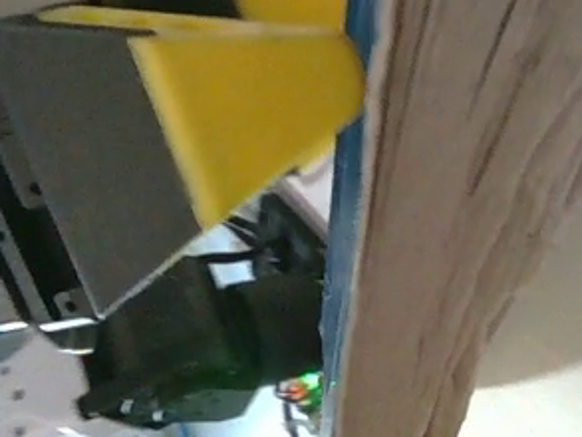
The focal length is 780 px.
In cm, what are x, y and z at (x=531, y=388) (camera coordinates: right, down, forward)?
(10.5, 7.4, 33.3)

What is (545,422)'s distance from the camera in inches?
12.92

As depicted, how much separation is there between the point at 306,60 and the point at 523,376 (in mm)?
244

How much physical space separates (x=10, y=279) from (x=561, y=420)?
23.8 centimetres

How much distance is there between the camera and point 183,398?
0.391 meters

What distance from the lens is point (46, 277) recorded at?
0.170 metres

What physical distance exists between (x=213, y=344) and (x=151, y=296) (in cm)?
3.9

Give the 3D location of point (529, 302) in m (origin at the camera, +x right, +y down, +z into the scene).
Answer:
(0.102, 0.036, 0.328)

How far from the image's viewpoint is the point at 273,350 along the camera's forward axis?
423mm

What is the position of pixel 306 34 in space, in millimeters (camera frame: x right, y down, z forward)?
(3, -32, 138)

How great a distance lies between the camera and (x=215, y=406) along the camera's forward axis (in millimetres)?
411

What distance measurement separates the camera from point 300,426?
538 millimetres

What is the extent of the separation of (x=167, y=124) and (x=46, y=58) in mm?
25

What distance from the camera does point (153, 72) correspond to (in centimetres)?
13.2

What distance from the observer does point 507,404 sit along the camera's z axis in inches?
13.76

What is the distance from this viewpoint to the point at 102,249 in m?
0.150

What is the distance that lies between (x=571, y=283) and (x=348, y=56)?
0.202 metres
